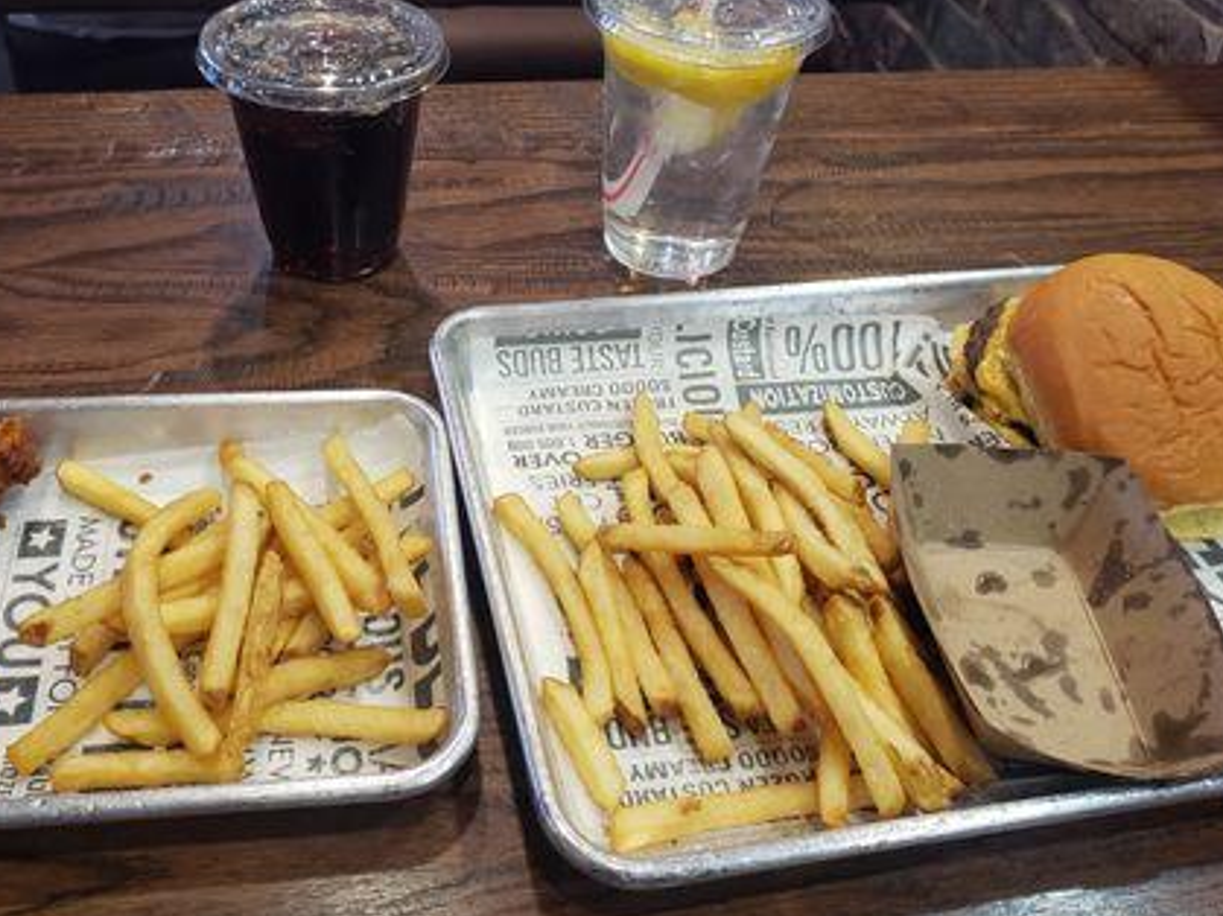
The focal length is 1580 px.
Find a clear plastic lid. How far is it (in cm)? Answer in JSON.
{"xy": [322, 51], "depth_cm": 59.3}
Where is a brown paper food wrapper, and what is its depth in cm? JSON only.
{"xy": [1069, 614], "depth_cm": 51.7}
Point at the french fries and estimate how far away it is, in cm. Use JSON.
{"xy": [766, 611], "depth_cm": 47.3}
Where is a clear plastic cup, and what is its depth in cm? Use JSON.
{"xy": [693, 100], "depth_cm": 58.5}
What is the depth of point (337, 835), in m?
0.447
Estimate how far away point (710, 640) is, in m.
0.487
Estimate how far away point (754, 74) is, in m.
0.571
